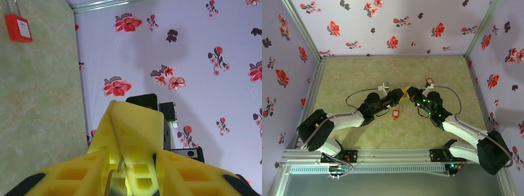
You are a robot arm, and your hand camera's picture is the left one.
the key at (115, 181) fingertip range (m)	0.02
